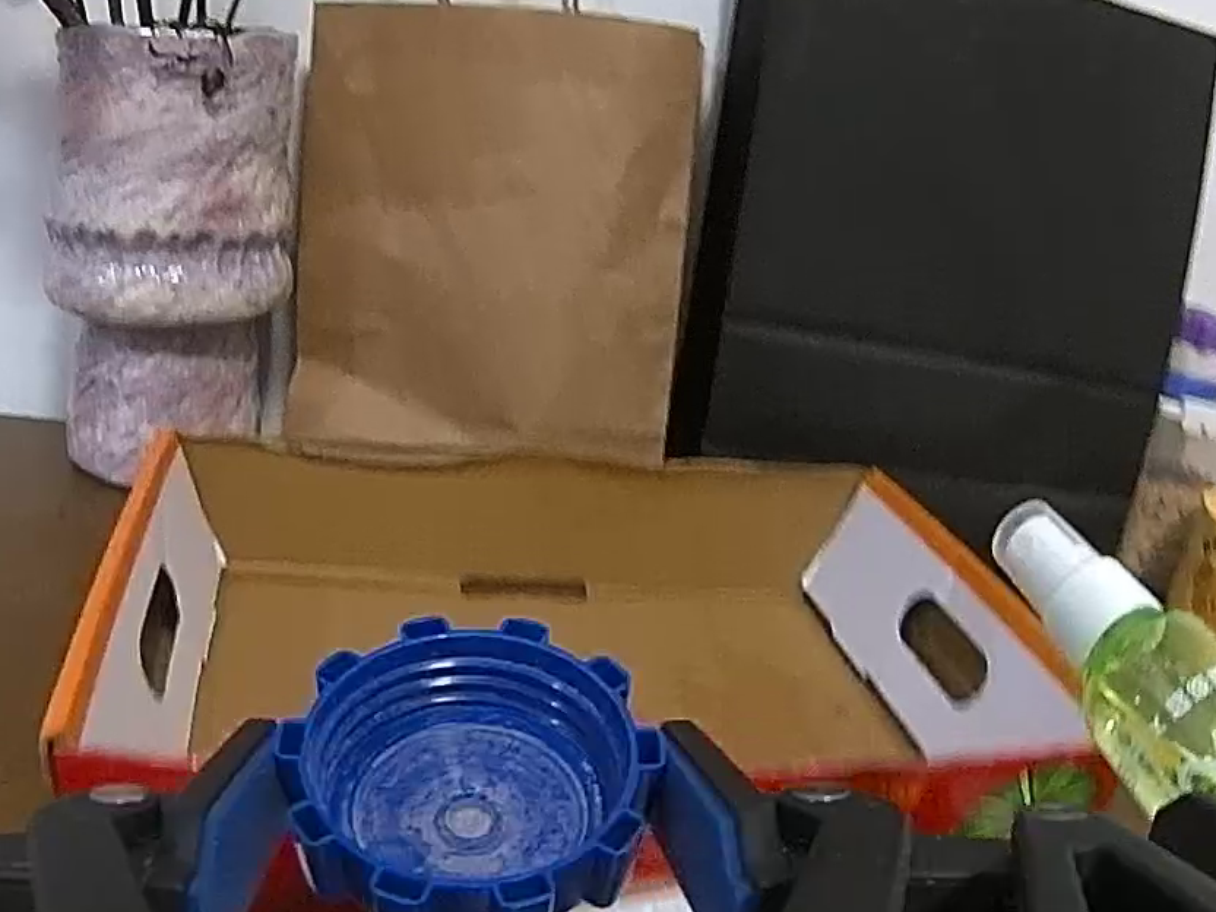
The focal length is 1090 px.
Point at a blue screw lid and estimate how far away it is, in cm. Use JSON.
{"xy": [466, 778], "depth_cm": 14.9}
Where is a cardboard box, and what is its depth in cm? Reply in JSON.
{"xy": [775, 607], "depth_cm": 51.2}
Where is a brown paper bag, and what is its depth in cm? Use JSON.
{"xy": [491, 158], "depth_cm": 53.9}
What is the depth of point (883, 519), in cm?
47.7
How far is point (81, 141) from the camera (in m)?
0.486
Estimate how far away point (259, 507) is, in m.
0.475
